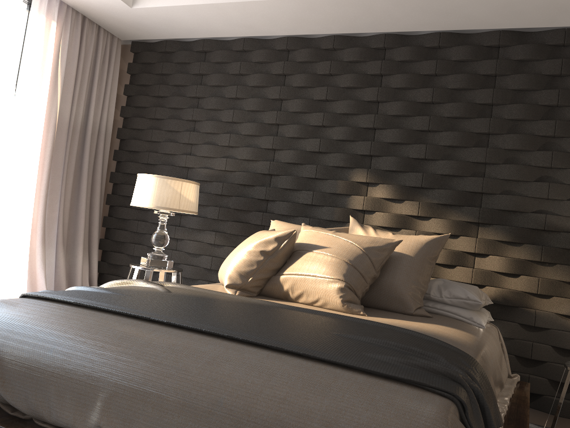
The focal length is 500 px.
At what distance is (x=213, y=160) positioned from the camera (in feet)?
13.7

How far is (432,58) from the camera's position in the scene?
340 cm

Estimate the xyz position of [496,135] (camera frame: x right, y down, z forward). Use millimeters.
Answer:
(1396, -520, 3158)

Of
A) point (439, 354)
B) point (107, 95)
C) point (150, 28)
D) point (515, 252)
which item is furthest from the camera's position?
point (107, 95)

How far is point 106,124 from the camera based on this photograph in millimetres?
4634

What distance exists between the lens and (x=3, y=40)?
11.9ft

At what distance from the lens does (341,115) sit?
367cm

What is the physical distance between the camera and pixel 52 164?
4.12m

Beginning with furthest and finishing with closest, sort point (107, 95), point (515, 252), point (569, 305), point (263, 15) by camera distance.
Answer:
point (107, 95) → point (263, 15) → point (515, 252) → point (569, 305)

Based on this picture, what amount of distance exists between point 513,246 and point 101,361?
8.18 ft

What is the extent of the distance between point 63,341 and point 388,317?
55.7 inches

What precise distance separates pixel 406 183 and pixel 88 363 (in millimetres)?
2389

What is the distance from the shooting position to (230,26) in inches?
156

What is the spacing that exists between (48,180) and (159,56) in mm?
1424

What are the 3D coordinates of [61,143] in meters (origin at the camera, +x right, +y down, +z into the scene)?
(-1.75, -0.56, 4.15)

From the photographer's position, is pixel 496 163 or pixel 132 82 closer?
pixel 496 163

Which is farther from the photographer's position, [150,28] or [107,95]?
[107,95]

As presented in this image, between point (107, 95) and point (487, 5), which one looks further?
point (107, 95)

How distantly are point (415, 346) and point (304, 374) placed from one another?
21.5 inches

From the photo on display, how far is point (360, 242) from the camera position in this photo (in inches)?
102

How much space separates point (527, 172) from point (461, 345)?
147 cm

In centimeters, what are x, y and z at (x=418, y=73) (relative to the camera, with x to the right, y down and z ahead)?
(94, -99, 343)

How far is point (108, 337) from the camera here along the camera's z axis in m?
1.70
